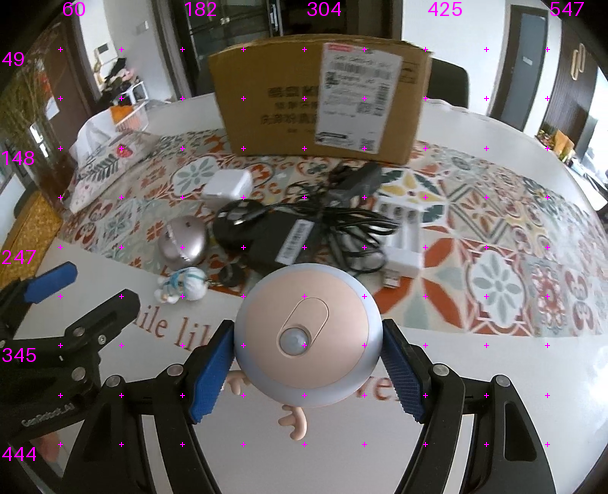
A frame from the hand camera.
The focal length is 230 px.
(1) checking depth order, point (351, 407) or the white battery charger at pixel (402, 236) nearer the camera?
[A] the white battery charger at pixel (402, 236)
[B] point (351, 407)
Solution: B
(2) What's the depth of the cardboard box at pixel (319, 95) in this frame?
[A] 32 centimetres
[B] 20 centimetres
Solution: B
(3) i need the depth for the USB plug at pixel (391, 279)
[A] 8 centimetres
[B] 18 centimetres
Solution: B
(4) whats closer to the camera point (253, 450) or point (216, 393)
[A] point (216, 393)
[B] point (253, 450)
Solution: A
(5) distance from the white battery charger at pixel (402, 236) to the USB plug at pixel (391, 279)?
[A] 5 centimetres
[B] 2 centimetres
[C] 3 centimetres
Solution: A
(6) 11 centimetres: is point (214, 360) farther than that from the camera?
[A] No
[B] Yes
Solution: A
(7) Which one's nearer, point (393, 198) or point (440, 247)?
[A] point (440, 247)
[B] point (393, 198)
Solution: A
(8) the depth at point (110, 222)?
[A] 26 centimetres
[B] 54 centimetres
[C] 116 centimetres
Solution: A
